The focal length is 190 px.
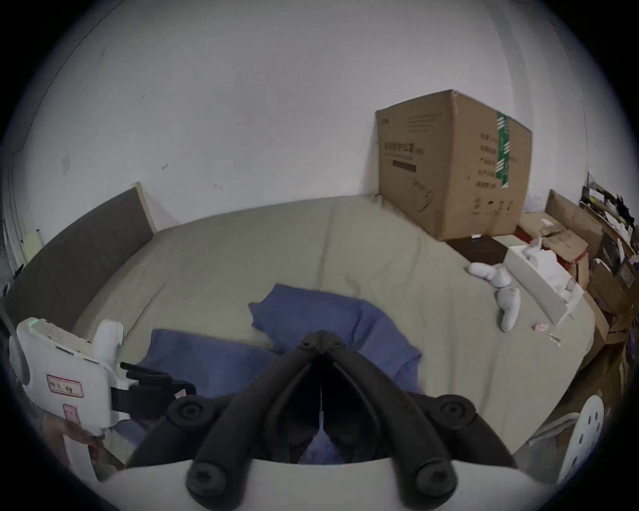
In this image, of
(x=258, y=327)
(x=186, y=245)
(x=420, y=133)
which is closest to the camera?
(x=258, y=327)

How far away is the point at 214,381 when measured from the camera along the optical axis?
0.783ft

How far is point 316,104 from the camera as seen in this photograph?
29.97 inches

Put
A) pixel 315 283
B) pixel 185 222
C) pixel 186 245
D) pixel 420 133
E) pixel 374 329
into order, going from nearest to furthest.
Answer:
pixel 374 329 → pixel 315 283 → pixel 420 133 → pixel 186 245 → pixel 185 222

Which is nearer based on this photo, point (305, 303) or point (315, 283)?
point (305, 303)

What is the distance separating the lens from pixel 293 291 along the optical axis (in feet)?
1.348

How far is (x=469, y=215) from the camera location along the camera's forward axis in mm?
504

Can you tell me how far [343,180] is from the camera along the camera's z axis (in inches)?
39.47

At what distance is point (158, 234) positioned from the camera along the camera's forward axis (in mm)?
911

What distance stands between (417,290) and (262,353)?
0.336 m

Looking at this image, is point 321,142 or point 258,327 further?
point 321,142

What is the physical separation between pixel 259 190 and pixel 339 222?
540 mm

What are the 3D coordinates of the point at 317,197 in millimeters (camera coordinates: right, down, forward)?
(-14, -331, 1039)

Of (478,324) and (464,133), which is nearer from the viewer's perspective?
(478,324)

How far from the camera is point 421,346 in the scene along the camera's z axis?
0.878 ft

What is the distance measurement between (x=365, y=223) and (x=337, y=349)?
0.656 metres

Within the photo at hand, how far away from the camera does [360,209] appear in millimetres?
823

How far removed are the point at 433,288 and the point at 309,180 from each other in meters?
0.838

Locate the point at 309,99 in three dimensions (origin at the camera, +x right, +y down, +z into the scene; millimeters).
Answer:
(-51, -789, 742)

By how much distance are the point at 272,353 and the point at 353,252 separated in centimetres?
34.8

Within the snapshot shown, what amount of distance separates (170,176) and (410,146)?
127.6 cm

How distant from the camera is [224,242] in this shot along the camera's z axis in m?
0.670

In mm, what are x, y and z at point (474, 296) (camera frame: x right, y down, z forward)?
(358, 93, 335)
